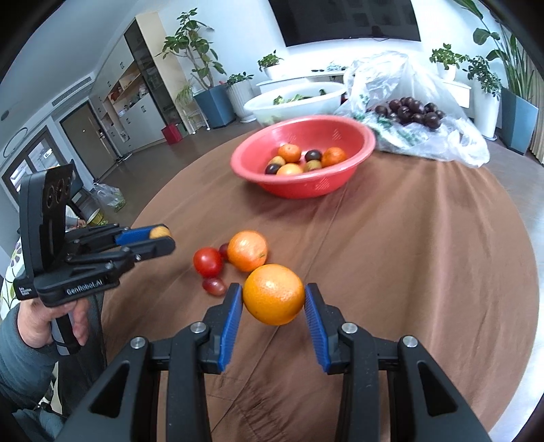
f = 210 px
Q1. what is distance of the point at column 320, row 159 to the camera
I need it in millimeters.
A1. 287

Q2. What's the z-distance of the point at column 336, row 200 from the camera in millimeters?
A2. 240

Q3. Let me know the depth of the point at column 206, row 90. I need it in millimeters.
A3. 1980

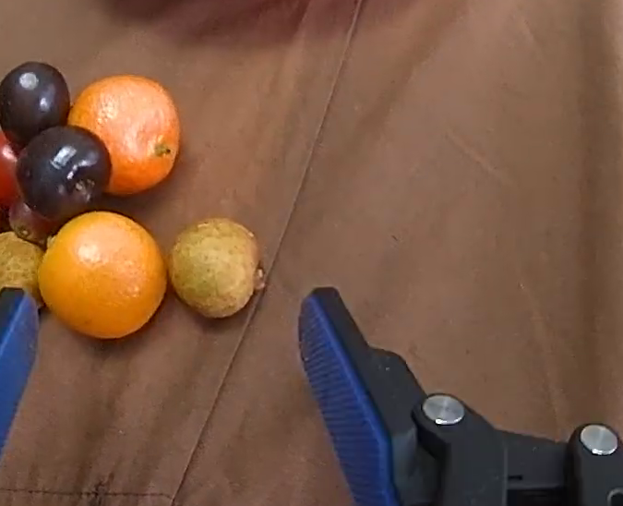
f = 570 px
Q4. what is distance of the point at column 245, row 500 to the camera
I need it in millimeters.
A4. 141

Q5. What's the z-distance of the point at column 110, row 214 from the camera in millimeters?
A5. 153

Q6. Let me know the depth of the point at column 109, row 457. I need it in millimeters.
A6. 147

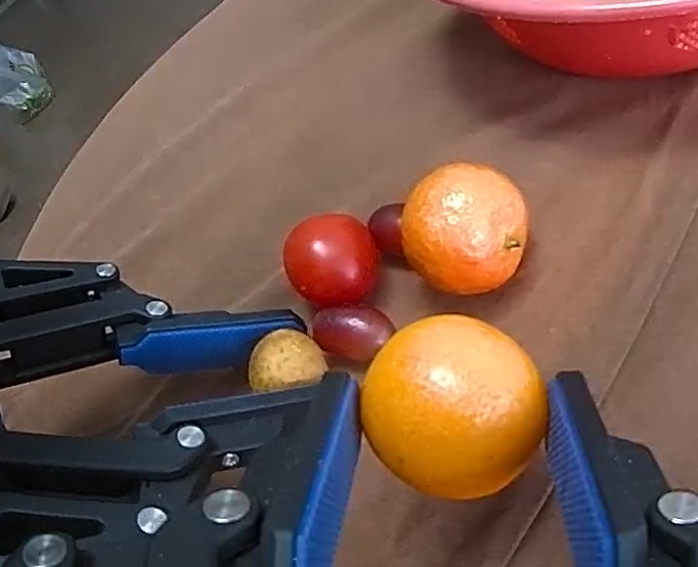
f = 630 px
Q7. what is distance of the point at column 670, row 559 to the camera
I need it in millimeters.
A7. 68

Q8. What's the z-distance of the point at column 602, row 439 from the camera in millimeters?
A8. 92

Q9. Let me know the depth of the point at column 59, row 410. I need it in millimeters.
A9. 250

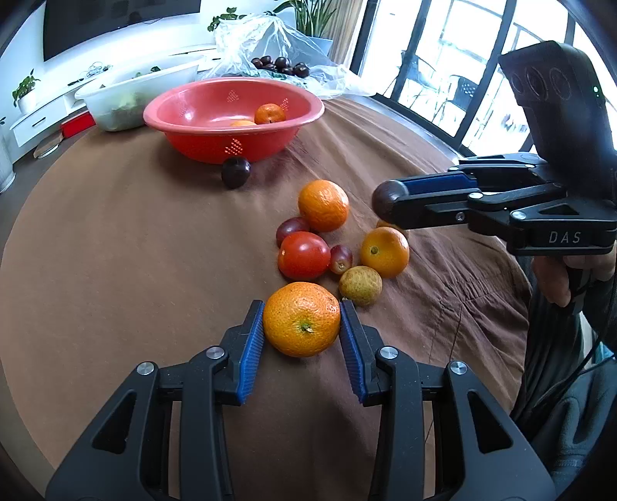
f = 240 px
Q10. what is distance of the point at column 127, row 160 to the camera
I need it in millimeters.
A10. 206

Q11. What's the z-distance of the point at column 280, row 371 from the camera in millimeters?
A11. 118

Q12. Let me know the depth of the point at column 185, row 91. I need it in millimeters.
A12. 228

